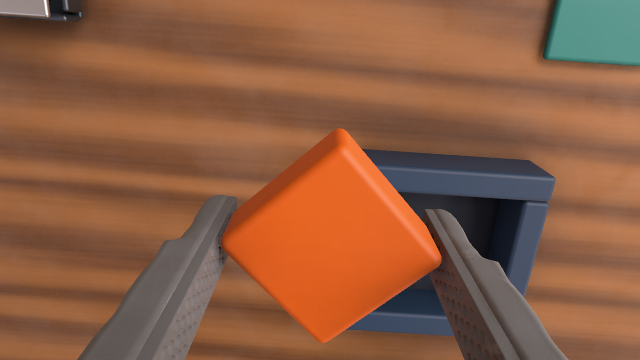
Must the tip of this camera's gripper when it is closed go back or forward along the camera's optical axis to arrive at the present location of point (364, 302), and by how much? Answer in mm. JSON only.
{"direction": "back", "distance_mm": 31}

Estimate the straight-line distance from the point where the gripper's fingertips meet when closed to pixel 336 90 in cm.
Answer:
15.5

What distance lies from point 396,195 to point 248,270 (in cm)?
5.2

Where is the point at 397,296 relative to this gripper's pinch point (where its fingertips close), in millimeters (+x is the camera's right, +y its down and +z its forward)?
(57, 74, 169)

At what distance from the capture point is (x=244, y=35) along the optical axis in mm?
289

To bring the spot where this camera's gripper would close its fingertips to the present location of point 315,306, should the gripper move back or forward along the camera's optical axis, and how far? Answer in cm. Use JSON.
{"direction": "back", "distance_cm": 3.1}

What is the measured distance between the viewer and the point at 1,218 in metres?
0.337

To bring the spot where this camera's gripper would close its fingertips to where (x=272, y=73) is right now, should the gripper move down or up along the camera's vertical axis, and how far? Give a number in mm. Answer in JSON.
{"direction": "up", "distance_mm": 89}

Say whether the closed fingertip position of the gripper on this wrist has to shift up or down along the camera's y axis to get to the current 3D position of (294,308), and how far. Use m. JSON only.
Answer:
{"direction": "down", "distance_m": 0.024}

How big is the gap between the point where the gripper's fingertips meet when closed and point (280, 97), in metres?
0.157

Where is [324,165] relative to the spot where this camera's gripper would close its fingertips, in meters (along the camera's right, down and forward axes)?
(-0.002, -0.020, -0.046)

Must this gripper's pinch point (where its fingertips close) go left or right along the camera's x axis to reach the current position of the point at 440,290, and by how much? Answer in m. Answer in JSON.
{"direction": "right", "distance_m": 0.034}

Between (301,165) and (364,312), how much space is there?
5.1 cm

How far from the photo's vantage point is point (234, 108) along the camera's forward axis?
0.306 metres

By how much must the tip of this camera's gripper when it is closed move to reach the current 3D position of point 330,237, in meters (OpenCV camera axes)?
(0.000, 0.001, -0.039)

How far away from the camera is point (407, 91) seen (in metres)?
0.300

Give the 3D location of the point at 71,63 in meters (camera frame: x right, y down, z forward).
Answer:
(-0.170, -0.080, 0.296)

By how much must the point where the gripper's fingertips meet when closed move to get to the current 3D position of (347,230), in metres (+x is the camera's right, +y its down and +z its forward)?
(0.005, -0.001, -0.040)

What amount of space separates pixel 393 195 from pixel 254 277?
0.050 m

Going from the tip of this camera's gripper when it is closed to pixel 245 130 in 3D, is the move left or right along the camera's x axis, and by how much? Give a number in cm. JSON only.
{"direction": "left", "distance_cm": 5.7}
